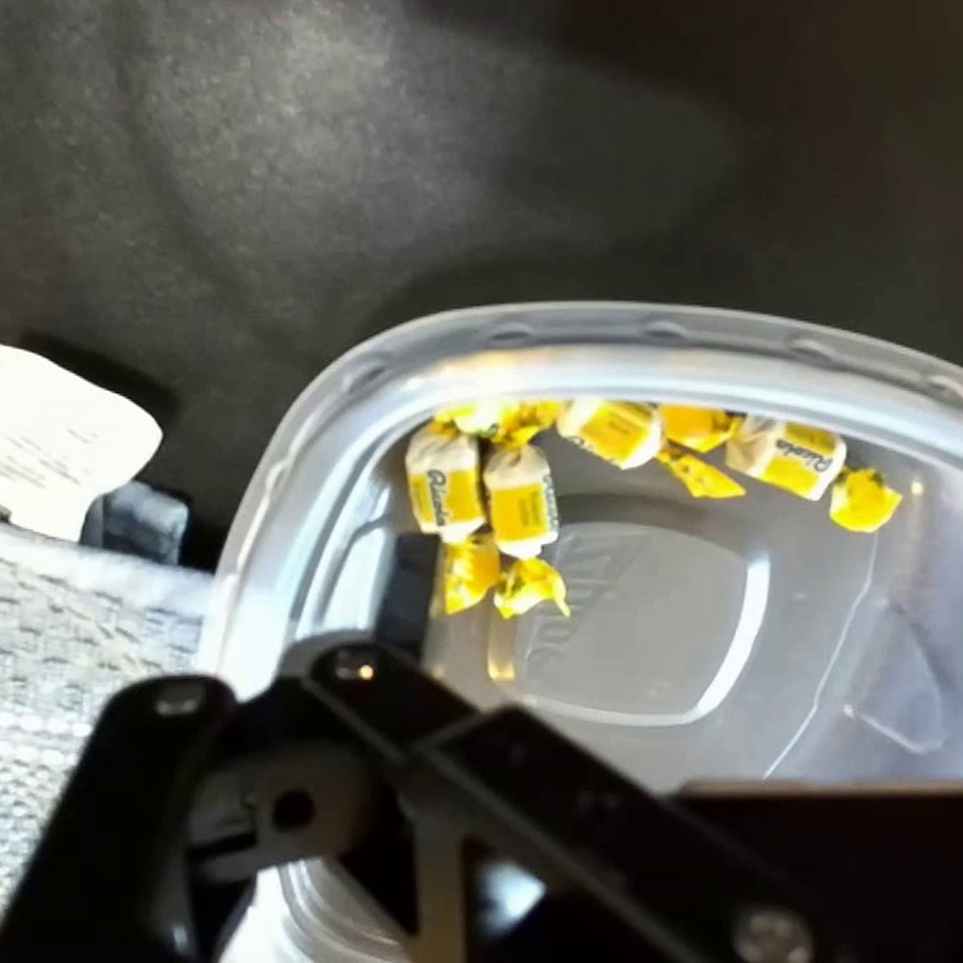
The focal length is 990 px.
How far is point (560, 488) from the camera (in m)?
0.22
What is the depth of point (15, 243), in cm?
19.4
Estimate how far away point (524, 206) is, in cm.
19.7
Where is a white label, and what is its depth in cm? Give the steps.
Position in the image: (59, 439)
Edge pixels: (4, 518), (76, 376)
Size in the image = sqrt((76 - 4)^2 + (518 - 376)^2) = 159 px
Physical size ≈ 3.1 cm
Depth = focal length * physical size / size in the image = 990 * 3.1 / 159 = 19.3 cm
